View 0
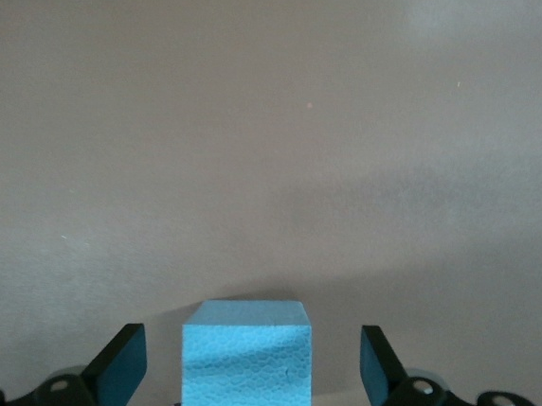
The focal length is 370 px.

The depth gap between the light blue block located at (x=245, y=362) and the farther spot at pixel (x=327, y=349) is six centimetres.
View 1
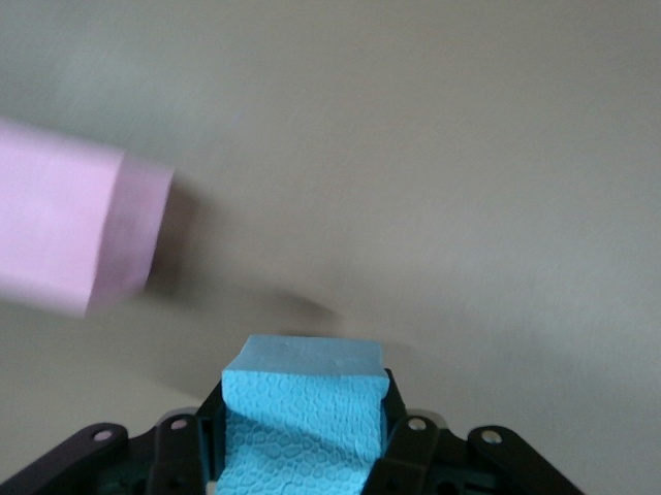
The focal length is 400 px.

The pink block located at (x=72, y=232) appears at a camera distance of fifteen centimetres.
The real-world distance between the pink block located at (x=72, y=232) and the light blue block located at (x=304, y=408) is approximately eleven centimetres.
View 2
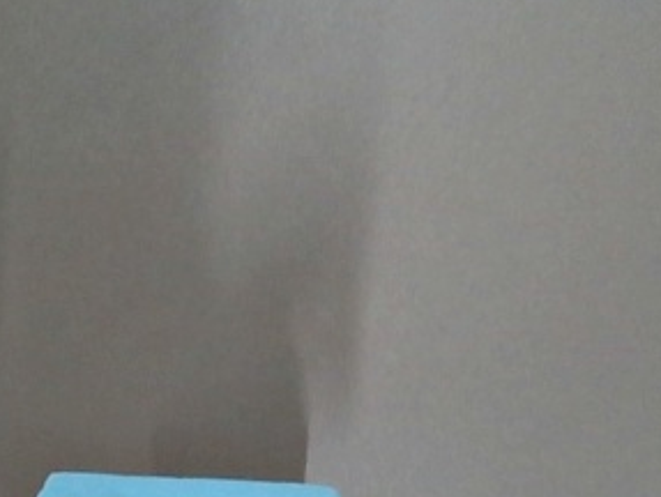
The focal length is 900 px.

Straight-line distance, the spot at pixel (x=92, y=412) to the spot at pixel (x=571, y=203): twelve centimetres.
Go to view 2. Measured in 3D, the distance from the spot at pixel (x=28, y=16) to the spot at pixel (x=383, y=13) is eight centimetres.
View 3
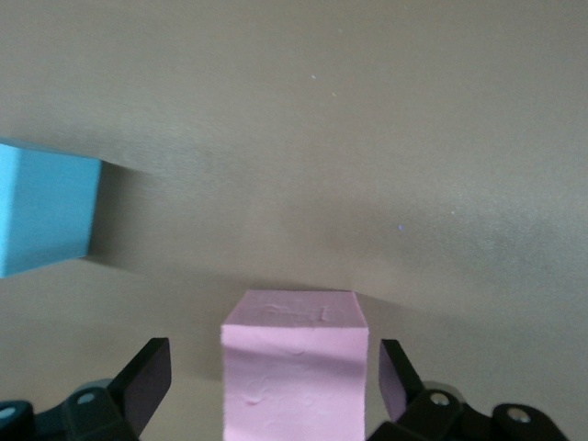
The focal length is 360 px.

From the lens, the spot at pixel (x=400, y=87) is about nineteen centimetres away.
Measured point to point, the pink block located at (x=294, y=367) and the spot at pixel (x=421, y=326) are nine centimetres apart.
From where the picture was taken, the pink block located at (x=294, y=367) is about fifteen centimetres away.
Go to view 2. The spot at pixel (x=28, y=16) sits nineteen centimetres from the camera.
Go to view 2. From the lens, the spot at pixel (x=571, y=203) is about twenty-one centimetres away.
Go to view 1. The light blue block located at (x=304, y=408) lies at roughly thirteen centimetres from the camera.
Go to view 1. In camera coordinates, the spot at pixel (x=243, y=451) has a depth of thirteen centimetres.
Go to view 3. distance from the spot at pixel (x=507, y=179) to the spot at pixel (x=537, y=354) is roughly ten centimetres
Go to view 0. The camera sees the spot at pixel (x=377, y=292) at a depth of twenty-three centimetres.
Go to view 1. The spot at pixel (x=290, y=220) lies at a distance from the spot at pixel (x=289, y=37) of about nine centimetres.
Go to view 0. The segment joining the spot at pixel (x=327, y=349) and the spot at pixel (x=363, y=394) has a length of four centimetres.
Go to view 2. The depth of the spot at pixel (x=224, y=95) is twenty centimetres.
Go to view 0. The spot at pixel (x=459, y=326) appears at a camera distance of twenty-three centimetres.
